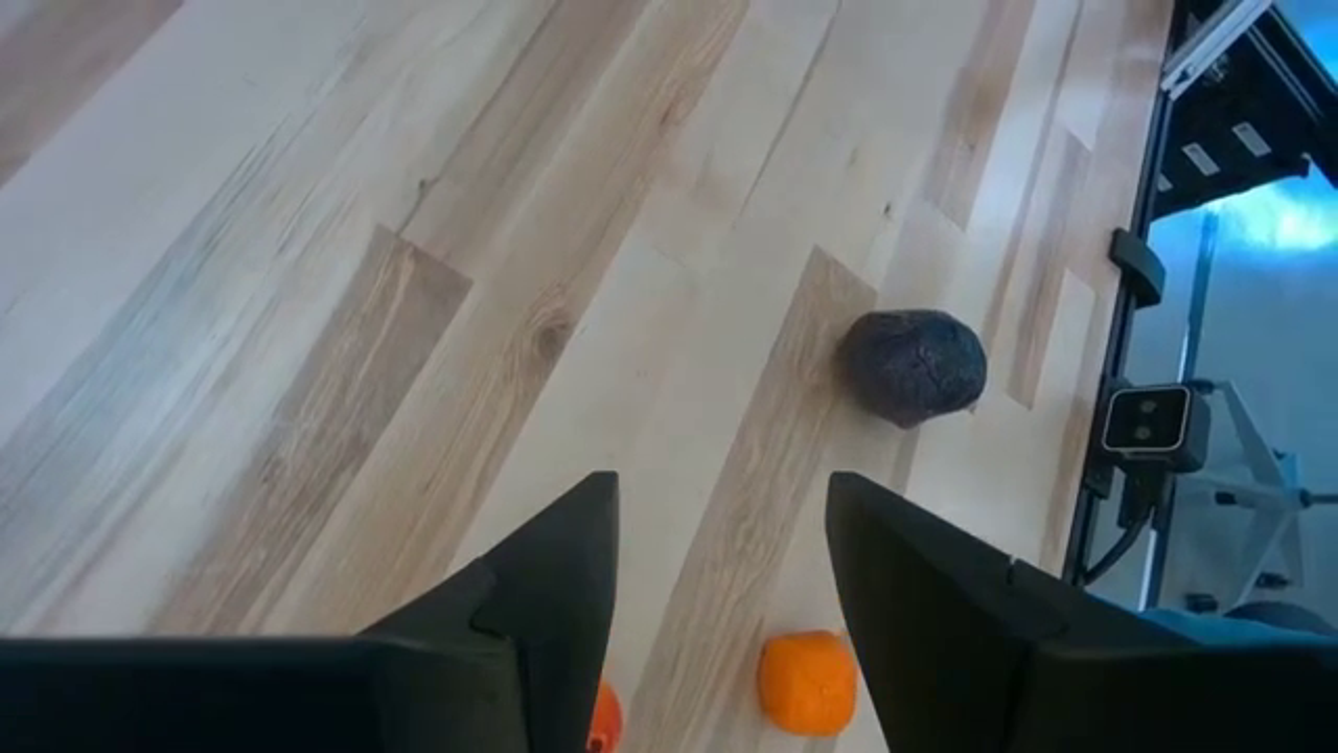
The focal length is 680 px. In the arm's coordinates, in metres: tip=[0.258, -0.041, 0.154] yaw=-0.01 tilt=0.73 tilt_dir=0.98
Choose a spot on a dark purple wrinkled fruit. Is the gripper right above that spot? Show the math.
Dark purple wrinkled fruit: pixel (912, 354)
Where the gripper would land: (507, 530)
Error right in the image ≈ 0.166 m
Error up in the image ≈ 0.078 m
Image right, in the arm's axes = (cos(yaw), sin(yaw)) = (cos(-0.01), sin(-0.01)) = (1.000, -0.010)
Image up, in the arm's axes = (-sin(yaw), cos(yaw)) = (0.010, 1.000)
Move = error right × image right + error up × image up = 0.166 × (1.000, -0.010) + 0.078 × (0.010, 1.000) = (0.167, 0.076) m
Goal = tip + move = (0.258, -0.041) + (0.167, 0.076) = (0.425, 0.035) m
Length of the move = √(0.167² + 0.076²) = 0.183 m
Lined up (within 0.02 m)? 0.183 ≥ 0.02, so no
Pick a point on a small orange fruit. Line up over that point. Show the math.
Small orange fruit: pixel (805, 668)
Where the gripper would land: (507, 530)
Error right in the image ≈ 0.118 m
Error up in the image ≈ -0.054 m
Image right, in the arm's axes = (cos(yaw), sin(yaw)) = (cos(-0.01), sin(-0.01)) = (1.000, -0.010)
Image up, in the arm's axes = (-sin(yaw), cos(yaw)) = (0.010, 1.000)
Move = error right × image right + error up × image up = 0.118 × (1.000, -0.010) + (-0.054) × (0.010, 1.000) = (0.117, -0.055) m
Goal = tip + move = (0.258, -0.041) + (0.117, -0.055) = (0.375, -0.096) m
Length of the move = √(0.117² + (-0.055)²) = 0.129 m
Already lined up (within 0.02 m)? 0.129 ≥ 0.02, so no
